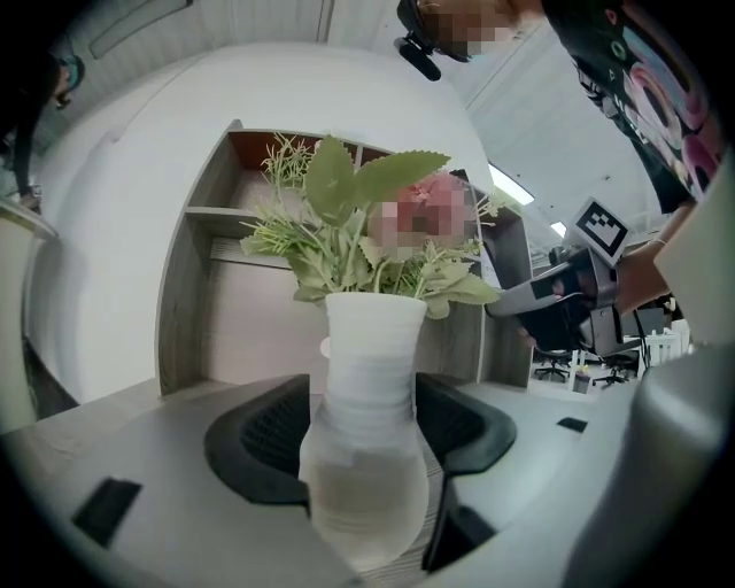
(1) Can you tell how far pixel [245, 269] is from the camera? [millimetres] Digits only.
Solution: 325
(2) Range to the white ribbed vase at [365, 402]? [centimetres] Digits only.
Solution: 6.6
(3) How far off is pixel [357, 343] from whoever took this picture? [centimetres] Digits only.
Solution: 7.3
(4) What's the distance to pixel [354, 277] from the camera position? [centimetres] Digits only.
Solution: 9.5
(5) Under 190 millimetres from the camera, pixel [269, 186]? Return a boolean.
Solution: False
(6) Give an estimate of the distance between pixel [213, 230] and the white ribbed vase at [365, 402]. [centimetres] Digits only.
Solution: 39.2
